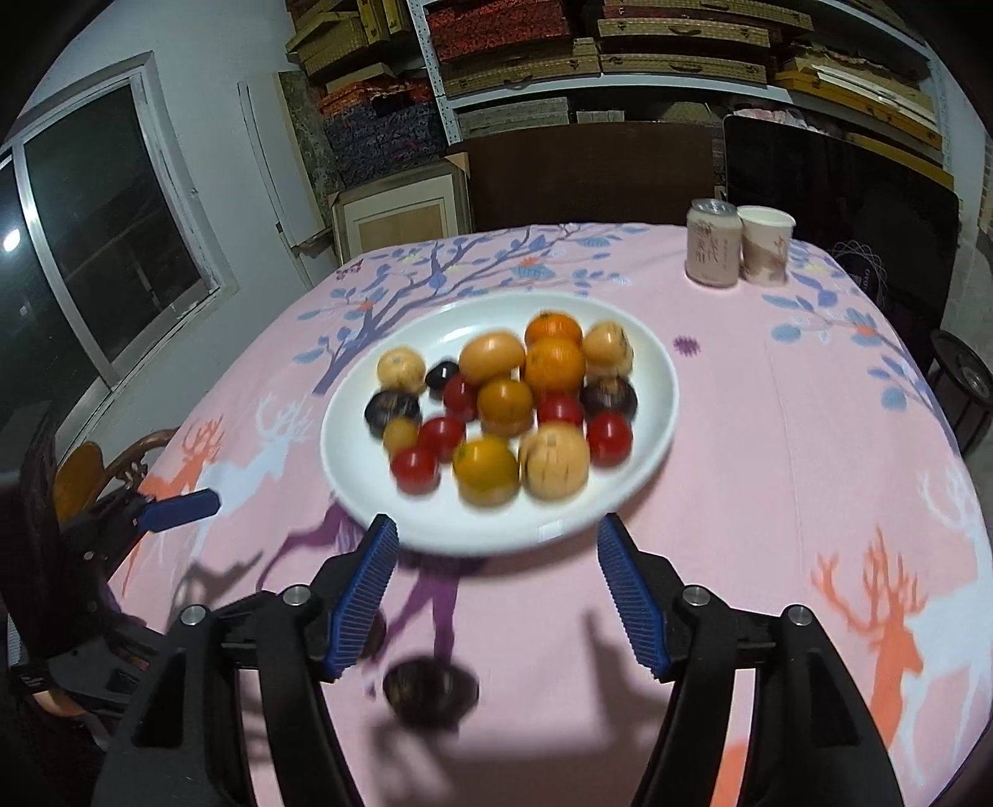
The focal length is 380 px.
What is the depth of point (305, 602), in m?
0.072
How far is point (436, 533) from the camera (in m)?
0.206
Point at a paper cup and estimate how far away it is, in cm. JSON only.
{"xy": [767, 228], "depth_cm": 29.3}
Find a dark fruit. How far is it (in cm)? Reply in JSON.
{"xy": [388, 405], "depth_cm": 27.4}
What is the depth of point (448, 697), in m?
0.141
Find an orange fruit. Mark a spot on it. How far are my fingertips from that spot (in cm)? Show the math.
Where the fingertips would meet: at (502, 528), depth ≈ 12.9 cm
Orange fruit: at (550, 323), depth ≈ 28.4 cm
Forward = object depth - fingertip depth = 28.4 - 12.9 = 15.5 cm
Right of the fingertips ≈ 3.7 cm
Down from the fingertips ≈ -11.2 cm
Total distance = sqrt(forward^2 + right^2 + down^2) = sqrt(15.5^2 + 3.7^2 + (-11.2)^2) = 19.5 cm
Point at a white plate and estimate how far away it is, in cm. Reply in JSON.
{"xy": [439, 522], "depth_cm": 22.3}
